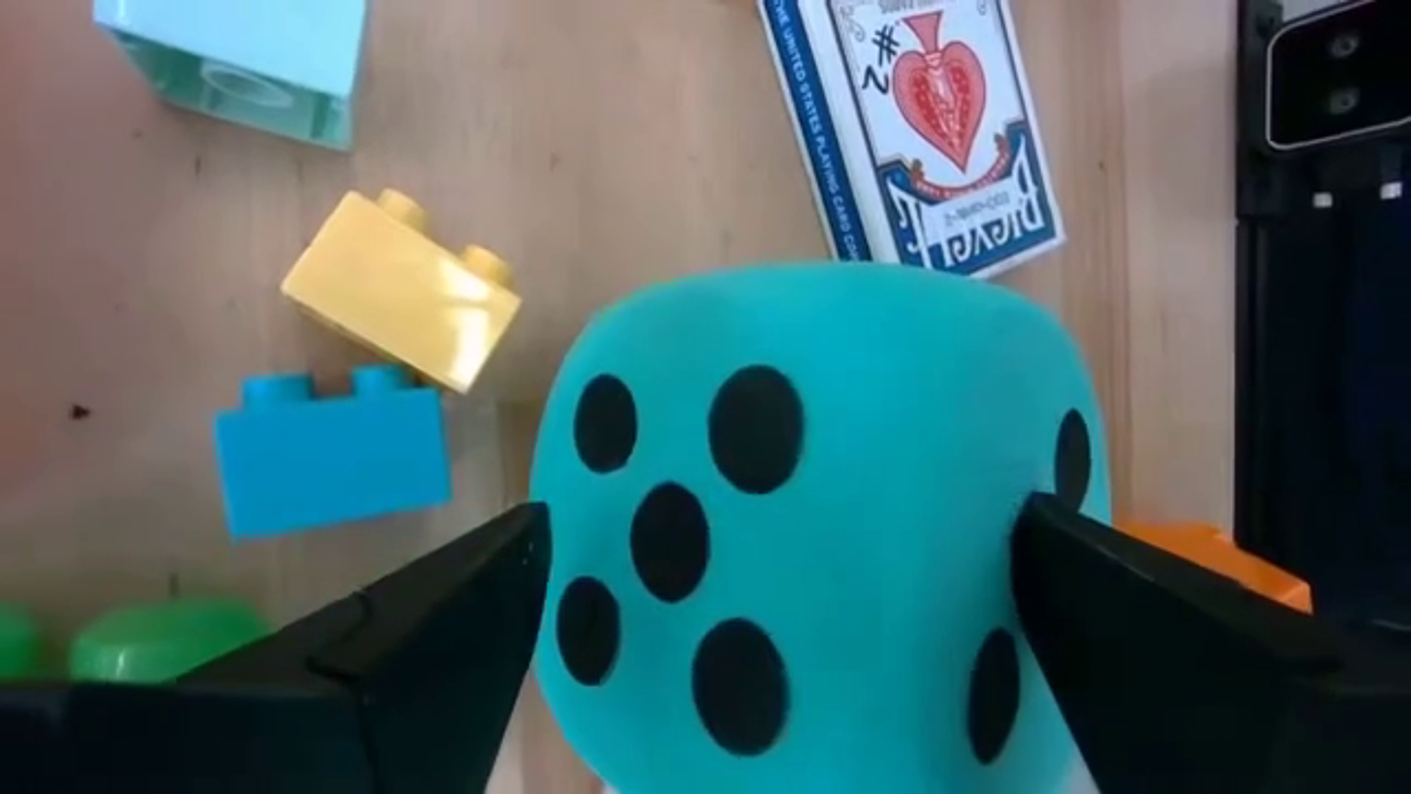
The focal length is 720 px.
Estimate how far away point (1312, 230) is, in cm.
26.2
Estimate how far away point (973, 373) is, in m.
0.09
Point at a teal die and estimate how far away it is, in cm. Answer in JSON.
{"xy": [816, 417], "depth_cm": 8.8}
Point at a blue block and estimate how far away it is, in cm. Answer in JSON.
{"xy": [336, 459], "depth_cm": 11.2}
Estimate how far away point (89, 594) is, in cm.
12.4
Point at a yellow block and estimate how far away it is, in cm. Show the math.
Position in the image: (424, 301)
Edges: (369, 345), (436, 244)
Apparent size = sqrt((436 - 369)^2 + (345 - 244)^2) = 121 px
True size ≈ 2.0 cm
Distance from the camera = focal length * true size / apparent size = 720 * 2.0 / 121 = 11.9 cm
